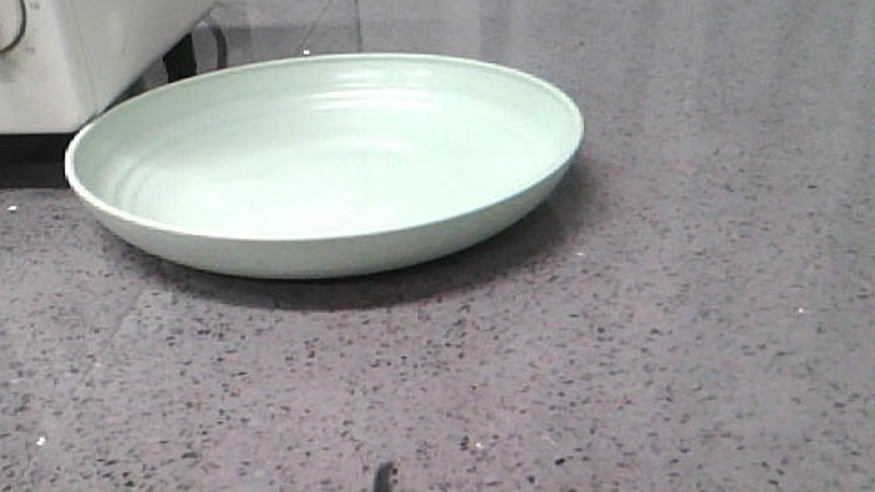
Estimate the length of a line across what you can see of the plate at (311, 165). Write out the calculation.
Actual span ≈ 17.8 cm
Edges: (70, 178), (572, 155)
Span in the image = √((572 - 70)² + (178 - 155)²) = 503 px
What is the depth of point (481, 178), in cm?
35.1
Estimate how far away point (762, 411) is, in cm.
22.6
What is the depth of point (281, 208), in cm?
34.3
